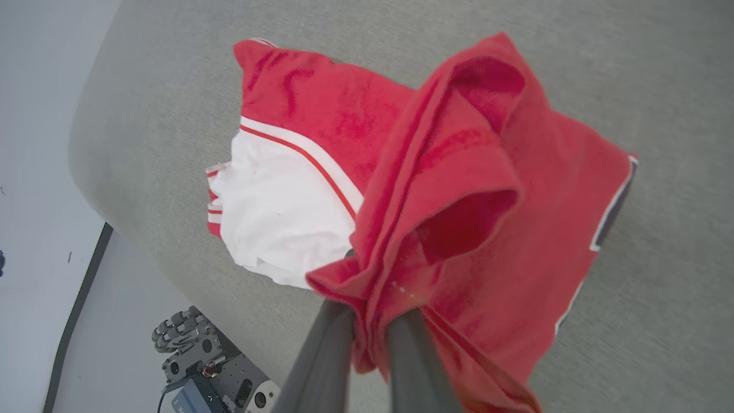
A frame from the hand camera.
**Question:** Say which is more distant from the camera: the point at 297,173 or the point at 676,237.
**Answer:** point at 297,173

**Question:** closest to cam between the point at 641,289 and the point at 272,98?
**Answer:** point at 641,289

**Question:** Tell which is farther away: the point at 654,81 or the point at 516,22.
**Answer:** point at 516,22

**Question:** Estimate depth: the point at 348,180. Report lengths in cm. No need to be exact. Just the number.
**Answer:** 20

